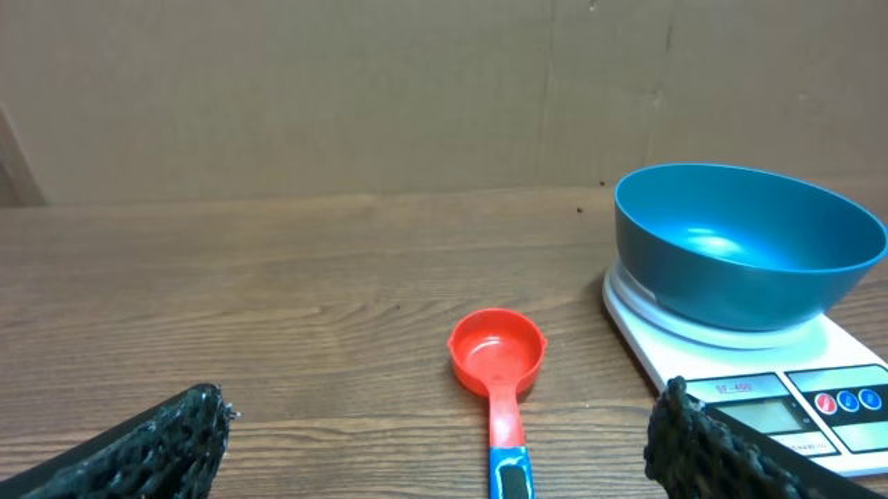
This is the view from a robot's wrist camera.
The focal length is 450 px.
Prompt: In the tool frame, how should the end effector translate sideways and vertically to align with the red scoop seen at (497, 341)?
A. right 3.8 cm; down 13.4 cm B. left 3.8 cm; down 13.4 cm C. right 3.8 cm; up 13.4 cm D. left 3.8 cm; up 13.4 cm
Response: A. right 3.8 cm; down 13.4 cm

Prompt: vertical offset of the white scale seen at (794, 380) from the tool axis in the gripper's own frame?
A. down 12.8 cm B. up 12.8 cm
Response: A. down 12.8 cm

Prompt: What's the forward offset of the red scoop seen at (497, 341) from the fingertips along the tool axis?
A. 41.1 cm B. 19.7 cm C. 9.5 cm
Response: B. 19.7 cm

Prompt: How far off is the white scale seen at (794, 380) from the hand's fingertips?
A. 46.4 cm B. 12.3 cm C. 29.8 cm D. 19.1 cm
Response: C. 29.8 cm

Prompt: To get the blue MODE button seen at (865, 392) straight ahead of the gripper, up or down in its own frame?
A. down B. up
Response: A. down

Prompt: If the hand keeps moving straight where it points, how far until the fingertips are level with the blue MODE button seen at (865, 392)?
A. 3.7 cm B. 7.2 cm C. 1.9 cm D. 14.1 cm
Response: D. 14.1 cm

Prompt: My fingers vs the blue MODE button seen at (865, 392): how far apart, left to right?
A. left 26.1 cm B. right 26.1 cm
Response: B. right 26.1 cm

